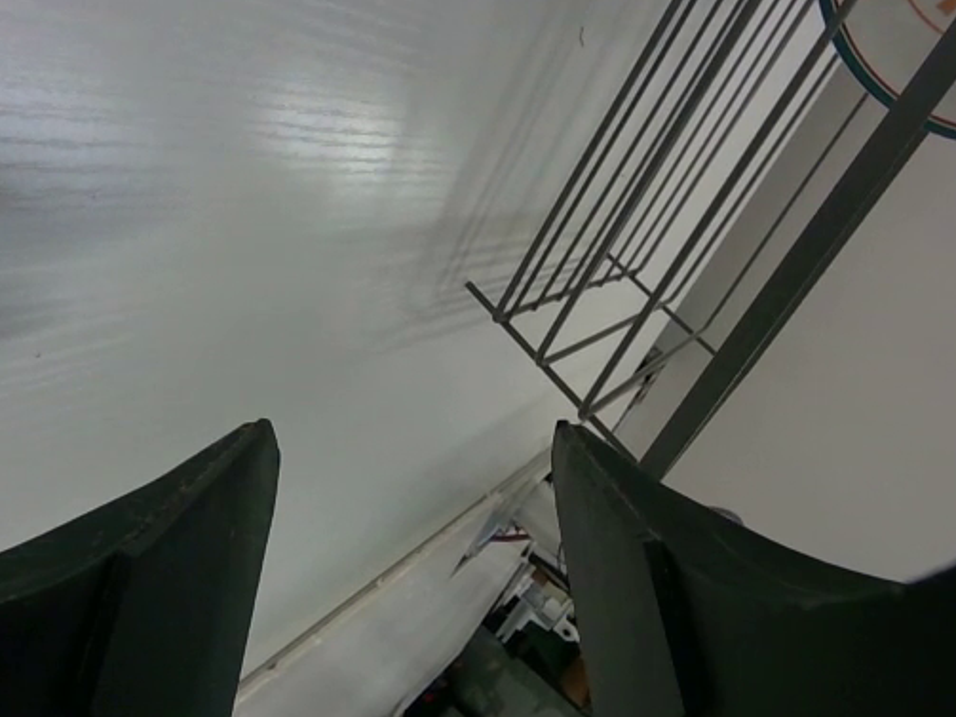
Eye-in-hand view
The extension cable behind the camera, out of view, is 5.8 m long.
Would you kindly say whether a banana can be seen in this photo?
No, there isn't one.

What's the left-right separation from the fingertips to the orange-centred plate seen at column 922, row 21? Answer in inches.
Right: 9.1 in.

How far must you still advance to be level with the orange-centred plate seen at column 922, row 21? Answer in inches.
9.9 in.

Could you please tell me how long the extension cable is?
It is 5.8 m long.

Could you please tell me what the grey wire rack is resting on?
The grey wire rack is resting on a white, glossy surface.

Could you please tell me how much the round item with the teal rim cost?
I'm sorry, but I can't tell its price from the photo.

